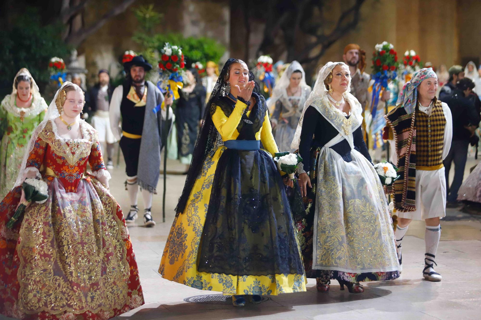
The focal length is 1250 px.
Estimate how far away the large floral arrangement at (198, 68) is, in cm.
2462.5
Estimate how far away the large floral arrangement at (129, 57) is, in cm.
1525.8
